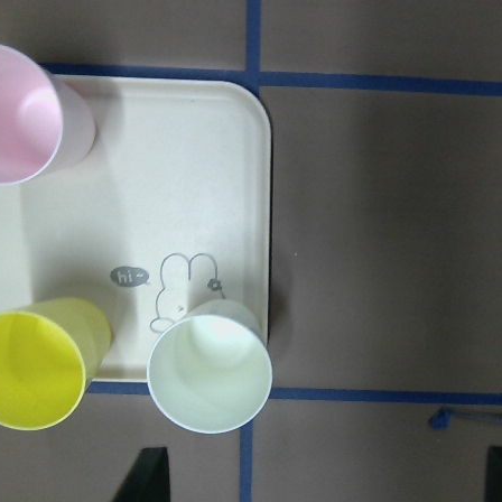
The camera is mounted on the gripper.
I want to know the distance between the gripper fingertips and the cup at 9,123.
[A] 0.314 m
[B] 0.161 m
[A]
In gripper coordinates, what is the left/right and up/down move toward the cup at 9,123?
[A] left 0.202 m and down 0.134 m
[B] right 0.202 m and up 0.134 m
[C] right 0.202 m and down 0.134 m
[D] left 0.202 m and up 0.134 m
[D]
